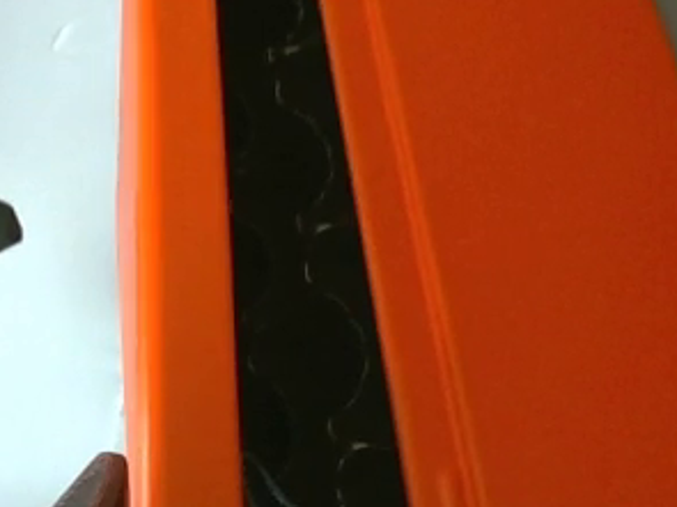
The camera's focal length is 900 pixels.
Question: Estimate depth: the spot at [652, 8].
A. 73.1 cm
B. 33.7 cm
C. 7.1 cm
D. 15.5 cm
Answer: D

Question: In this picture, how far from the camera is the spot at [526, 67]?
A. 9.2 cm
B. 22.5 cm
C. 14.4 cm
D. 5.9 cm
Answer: C

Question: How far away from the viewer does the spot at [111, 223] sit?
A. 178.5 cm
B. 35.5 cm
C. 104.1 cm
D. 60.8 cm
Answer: D

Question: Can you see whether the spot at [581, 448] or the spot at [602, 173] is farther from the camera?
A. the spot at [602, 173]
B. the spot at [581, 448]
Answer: A

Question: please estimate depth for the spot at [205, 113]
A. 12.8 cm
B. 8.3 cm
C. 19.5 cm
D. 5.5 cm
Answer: A

